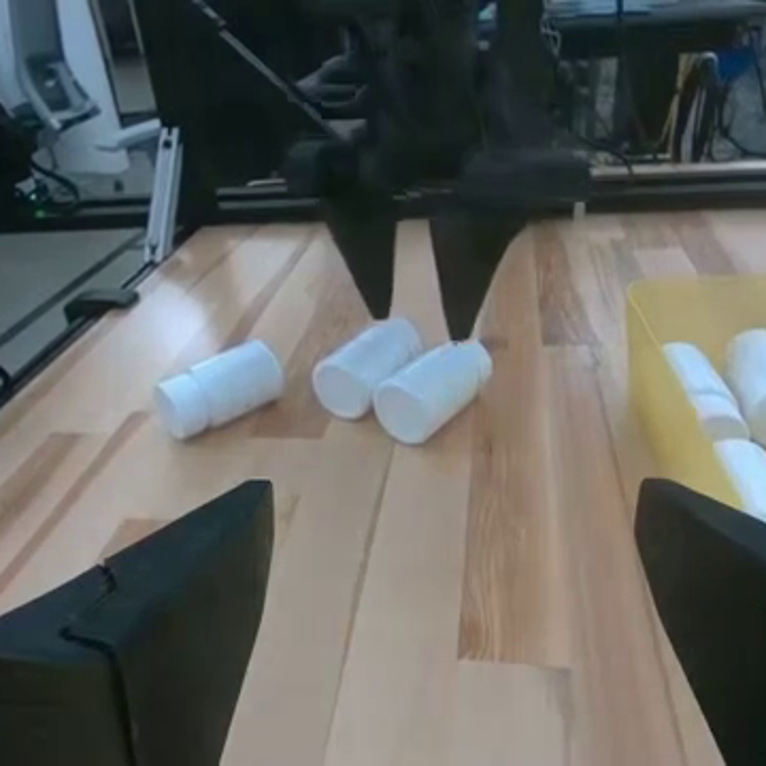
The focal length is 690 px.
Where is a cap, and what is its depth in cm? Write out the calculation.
Location: (184, 405)
Edges: (173, 376), (193, 435)
Size in pixels = √((193 - 173)² + (435 - 376)²) = 62 px
Real size ≈ 3.6 cm
Distance = focal length × real size / size in pixels = 690 × 3.6 / 62 = 40.1 cm
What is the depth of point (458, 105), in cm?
32.7
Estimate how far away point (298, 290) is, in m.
0.60
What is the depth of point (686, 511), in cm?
9.0
